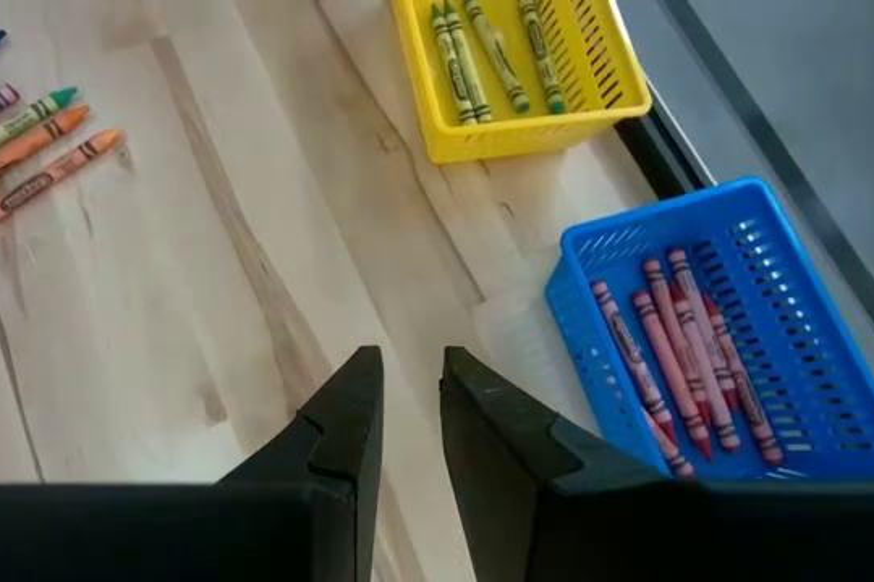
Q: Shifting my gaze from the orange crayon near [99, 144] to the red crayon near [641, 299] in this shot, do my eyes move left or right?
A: Right.
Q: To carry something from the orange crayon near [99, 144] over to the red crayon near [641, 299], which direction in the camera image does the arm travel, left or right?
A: Right.
